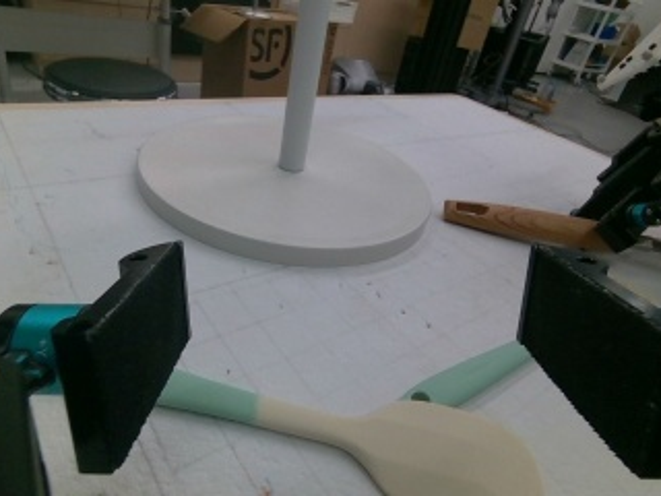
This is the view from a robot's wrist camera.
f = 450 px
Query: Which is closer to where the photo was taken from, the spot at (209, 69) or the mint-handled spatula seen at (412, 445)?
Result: Going with the mint-handled spatula seen at (412, 445).
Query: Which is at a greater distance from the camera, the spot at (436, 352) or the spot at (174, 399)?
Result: The spot at (436, 352), it's more distant.
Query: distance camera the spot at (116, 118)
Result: It's about 14 inches away.
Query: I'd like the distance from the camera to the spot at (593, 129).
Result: 130 inches, roughly.
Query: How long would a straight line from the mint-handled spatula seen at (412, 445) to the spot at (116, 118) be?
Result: approx 13 inches
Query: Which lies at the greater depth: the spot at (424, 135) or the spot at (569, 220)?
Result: The farther one is the spot at (424, 135).
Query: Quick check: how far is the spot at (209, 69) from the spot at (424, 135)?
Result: About 61 inches.
